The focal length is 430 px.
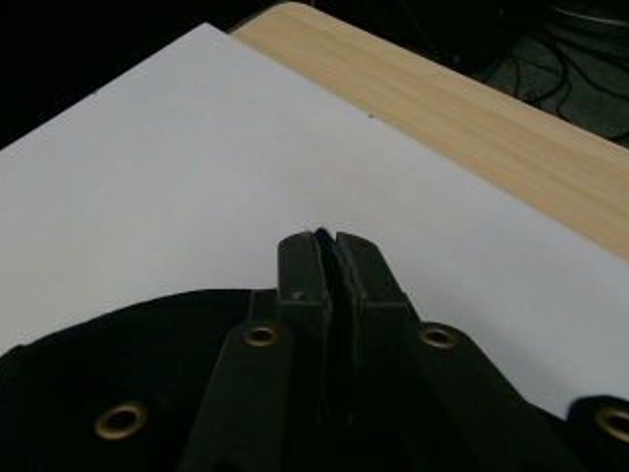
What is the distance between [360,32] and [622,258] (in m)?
0.280

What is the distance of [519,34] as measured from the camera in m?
1.375

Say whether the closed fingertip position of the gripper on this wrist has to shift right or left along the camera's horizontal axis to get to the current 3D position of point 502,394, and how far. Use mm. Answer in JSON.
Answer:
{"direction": "right", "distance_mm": 25}

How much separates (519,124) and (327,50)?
176 mm

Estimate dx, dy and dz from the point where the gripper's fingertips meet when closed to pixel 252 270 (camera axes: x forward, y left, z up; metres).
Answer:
(0.131, 0.036, -0.013)

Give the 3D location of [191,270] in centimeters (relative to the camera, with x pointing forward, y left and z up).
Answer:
(24.7, 7.3, -2.0)

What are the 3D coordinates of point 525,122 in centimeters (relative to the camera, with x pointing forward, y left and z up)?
(31.7, -15.0, 8.1)

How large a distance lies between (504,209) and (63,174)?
0.982 ft

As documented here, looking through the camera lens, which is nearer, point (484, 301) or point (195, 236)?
point (484, 301)

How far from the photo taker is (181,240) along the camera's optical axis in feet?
0.851

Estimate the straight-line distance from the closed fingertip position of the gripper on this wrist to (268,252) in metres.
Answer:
0.139

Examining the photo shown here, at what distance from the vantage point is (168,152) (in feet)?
0.996

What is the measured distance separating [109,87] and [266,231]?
0.217 metres

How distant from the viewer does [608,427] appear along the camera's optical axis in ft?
0.189

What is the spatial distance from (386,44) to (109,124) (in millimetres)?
248

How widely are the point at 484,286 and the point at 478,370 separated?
17.6cm

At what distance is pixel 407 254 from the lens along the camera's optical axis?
241 millimetres

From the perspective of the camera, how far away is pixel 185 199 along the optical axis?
278 mm

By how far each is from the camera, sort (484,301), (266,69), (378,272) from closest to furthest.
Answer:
1. (378,272)
2. (484,301)
3. (266,69)

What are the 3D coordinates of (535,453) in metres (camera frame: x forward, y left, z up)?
(0.050, -0.025, -0.024)

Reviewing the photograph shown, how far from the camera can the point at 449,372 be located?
0.064 meters

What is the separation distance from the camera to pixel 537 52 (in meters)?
1.361

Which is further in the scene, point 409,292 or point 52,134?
point 52,134

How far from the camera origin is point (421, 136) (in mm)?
319

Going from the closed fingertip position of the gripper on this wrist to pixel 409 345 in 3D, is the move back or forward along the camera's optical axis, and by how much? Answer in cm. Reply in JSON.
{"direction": "back", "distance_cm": 4.2}

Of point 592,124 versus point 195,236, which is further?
point 592,124

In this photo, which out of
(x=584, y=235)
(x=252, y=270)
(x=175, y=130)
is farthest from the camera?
(x=175, y=130)
